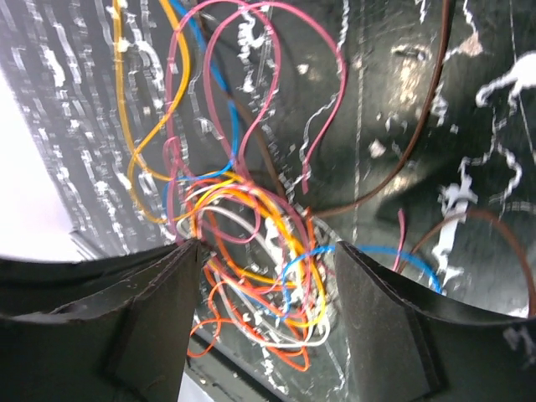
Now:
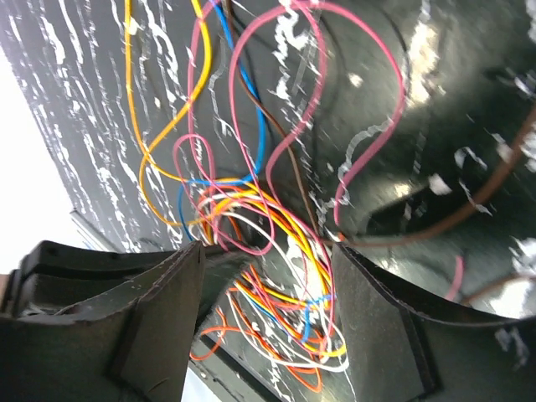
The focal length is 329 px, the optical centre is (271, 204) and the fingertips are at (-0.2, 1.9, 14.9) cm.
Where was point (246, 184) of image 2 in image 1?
[224, 174]
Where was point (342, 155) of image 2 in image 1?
[300, 135]
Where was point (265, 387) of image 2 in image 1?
[261, 383]
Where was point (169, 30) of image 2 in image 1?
[155, 45]
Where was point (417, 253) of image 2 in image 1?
[369, 213]
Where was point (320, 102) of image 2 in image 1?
[278, 91]
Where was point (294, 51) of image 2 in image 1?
[254, 51]
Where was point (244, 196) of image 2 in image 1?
[225, 186]
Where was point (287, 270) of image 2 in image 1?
[268, 253]
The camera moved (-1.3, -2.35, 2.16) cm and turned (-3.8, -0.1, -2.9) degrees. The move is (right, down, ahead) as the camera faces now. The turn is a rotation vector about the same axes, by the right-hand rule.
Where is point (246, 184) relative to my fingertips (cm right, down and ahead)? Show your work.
Match in image 1: (224, 174)
Lens distortion: small
With the camera's turn undone = (224, 174) rotated by (3.8, 0.1, 2.9) degrees = (226, 149)
Parallax in y = 149 − 184 = -35 px
Pixels from centre = 149 − 204 = -55 px
Depth = (focal length × move down − pixels from centre × move ahead) ÷ parallax = (329 × (-2.35) − (-55) × 2.16) ÷ (-35) = (-773.15 − (-118.8)) ÷ (-35) = -654.35 ÷ (-35) = 18.7 cm
Right of the camera = (x − centre x) × depth ÷ focal length = (246 − 271) × 18.7 ÷ 329 = -1.4 cm
Down from the camera = (y − centre y) × depth ÷ focal length = (184 − 204) × 18.7 ÷ 329 = -1.1 cm
From the fingertips = (right, down, depth) − fingertips = (-1.4, -1.1, 18.7) − (-0.2, 1.9, 14.9) = (-1.2, -3.0, 3.8) cm
If I closed now, would that point be between the fingertips? no
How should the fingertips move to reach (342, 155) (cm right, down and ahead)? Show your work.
Match in image 1: (300, 135)
Lens distortion: small
With the camera's turn undone = (300, 135) rotated by (3.8, 0.1, 2.9) degrees = (305, 113)
Parallax in y = 113 − 155 = -42 px
Pixels from centre = 113 − 204 = -91 px
Depth = (focal length × move down − pixels from centre × move ahead) ÷ parallax = (329 × (-2.35) − (-91) × 2.16) ÷ (-42) = (-773.15 − (-196.56)) ÷ (-42) = -576.59 ÷ (-42) = 13.7 cm
Right of the camera = (x − centre x) × depth ÷ focal length = (342 − 271) × 13.7 ÷ 329 = 3.0 cm
Down from the camera = (y − centre y) × depth ÷ focal length = (155 − 204) × 13.7 ÷ 329 = -2.0 cm
From the fingertips = (right, down, depth) − fingertips = (3.0, -2.0, 13.7) − (-0.2, 1.9, 14.9) = (3.2, -3.9, -1.2) cm
If I closed now, would that point be between the fingertips? no
